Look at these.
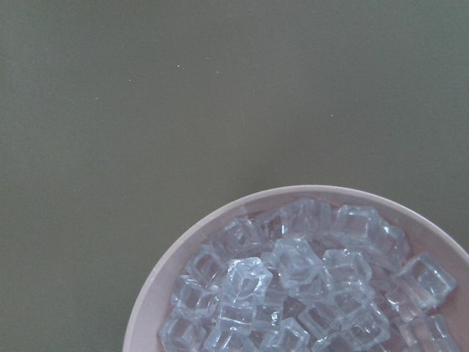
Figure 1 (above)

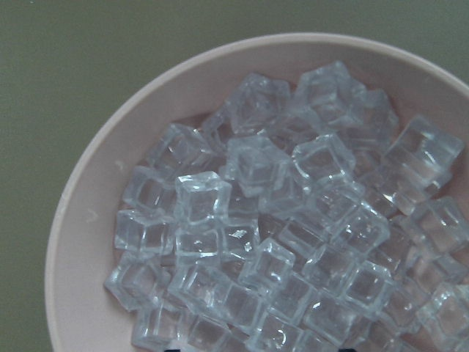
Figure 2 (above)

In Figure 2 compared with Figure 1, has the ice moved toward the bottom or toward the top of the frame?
toward the top
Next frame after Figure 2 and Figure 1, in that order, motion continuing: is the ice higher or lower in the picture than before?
lower
